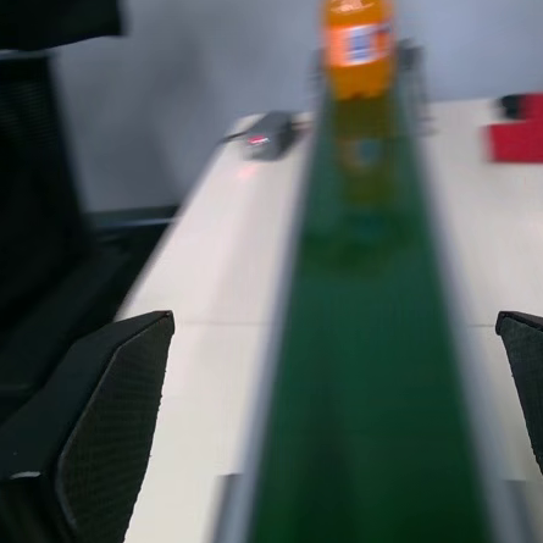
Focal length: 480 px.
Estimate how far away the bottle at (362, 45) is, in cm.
41.6
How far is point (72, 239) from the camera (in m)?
0.79
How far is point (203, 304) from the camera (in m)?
0.39
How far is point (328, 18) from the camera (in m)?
0.41
